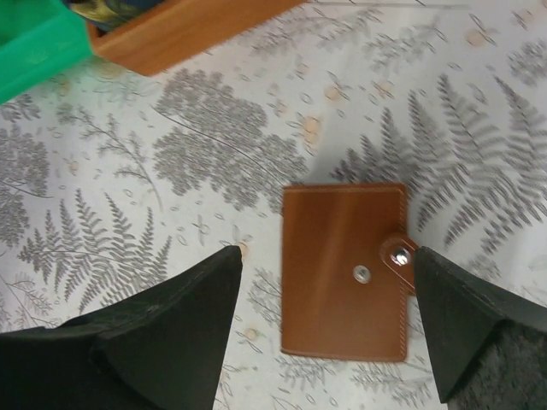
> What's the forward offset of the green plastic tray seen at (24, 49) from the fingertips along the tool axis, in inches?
6.5 in.
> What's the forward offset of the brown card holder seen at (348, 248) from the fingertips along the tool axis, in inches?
1.5 in.
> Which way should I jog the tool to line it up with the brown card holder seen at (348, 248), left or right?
Right.
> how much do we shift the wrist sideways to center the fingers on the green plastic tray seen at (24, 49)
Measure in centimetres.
Left by 20.9 cm.
